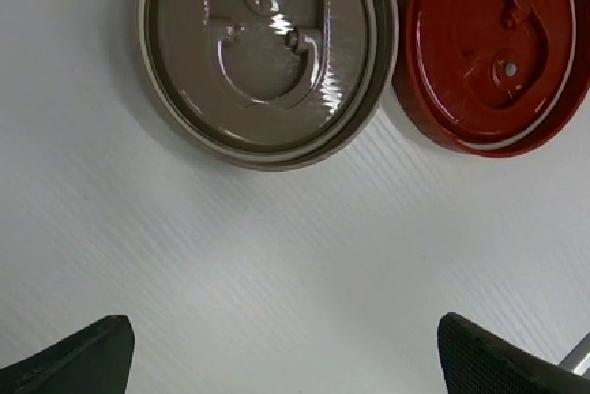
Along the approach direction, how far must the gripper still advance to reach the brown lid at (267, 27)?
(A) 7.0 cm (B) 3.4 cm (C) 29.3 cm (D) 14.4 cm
(D)
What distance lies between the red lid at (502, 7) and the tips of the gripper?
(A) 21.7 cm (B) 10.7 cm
(A)
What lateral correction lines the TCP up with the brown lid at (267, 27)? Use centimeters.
left: 0.6 cm
